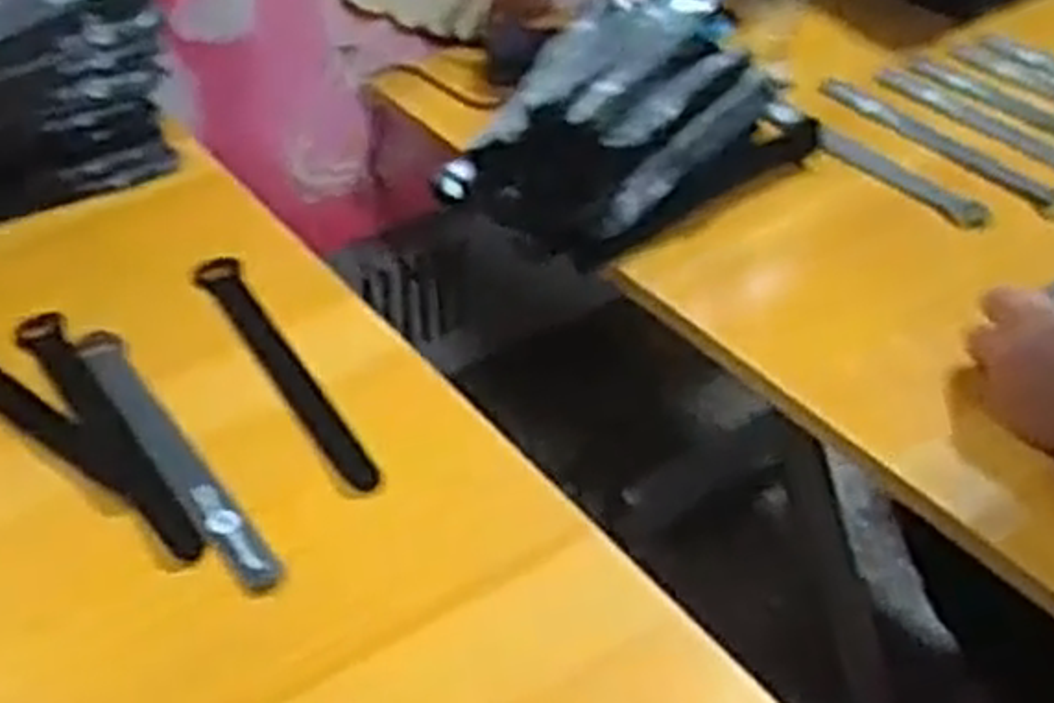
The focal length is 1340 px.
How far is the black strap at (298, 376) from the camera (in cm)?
67.0
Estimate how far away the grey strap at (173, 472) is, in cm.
62.4
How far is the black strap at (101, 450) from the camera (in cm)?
63.6
